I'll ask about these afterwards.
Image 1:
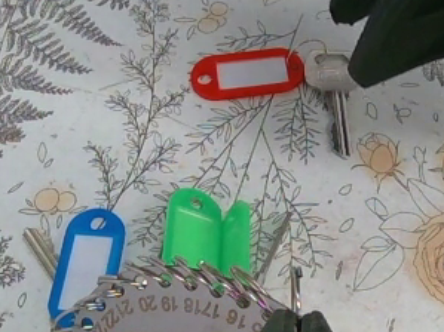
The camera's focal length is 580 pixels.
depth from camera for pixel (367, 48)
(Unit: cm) Approximately 19.7 centimetres
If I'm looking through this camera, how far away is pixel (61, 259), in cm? Approximately 22.2 centimetres
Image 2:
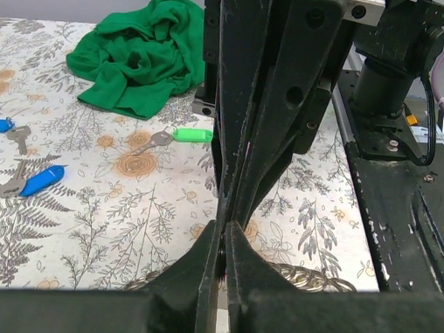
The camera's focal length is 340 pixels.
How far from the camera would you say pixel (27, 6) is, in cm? Approximately 69.5 centimetres
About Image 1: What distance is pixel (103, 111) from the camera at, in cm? Approximately 25.5 centimetres
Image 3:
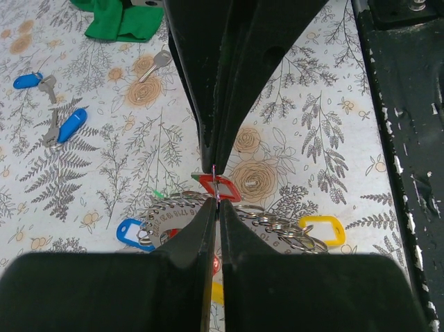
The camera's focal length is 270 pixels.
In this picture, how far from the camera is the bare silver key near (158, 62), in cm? Approximately 32.1 centimetres
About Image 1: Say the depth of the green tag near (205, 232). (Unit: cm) Approximately 21.5 centimetres
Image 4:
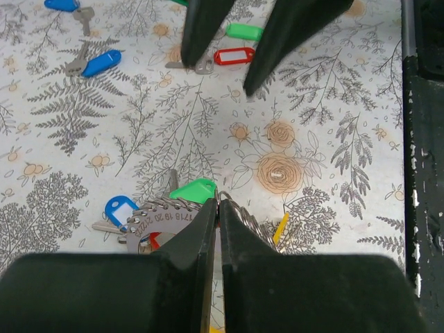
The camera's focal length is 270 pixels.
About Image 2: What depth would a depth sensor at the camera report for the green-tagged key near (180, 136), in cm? Approximately 40.2 centimetres
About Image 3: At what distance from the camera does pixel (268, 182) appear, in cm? Approximately 23.2 centimetres
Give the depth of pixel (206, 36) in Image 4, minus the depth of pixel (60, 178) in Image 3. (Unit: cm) -16.4 centimetres
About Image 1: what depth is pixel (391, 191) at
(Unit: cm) Approximately 22.5 centimetres
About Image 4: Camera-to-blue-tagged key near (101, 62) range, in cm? Approximately 29.0 centimetres
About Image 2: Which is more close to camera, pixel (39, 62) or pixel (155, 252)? Pixel (155, 252)
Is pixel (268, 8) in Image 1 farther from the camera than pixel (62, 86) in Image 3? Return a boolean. False
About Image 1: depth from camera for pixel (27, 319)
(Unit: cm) Approximately 21.5 centimetres
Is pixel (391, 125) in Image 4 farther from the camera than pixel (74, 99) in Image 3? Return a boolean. False
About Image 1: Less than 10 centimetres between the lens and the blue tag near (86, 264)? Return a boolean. False
